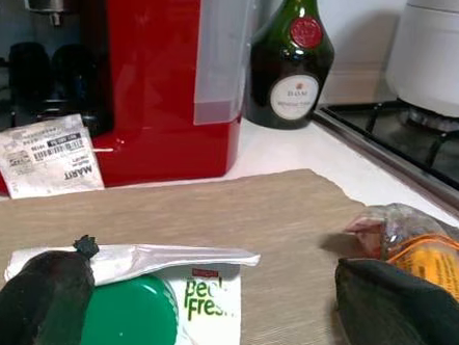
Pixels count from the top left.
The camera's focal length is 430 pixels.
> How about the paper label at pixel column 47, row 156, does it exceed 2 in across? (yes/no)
yes
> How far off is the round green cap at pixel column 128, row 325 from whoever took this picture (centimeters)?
Approximately 11.4 cm.
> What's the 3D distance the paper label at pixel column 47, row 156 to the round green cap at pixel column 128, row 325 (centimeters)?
Estimated: 25.1 cm.
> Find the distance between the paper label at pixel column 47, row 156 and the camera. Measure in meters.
Roughly 0.334 m.
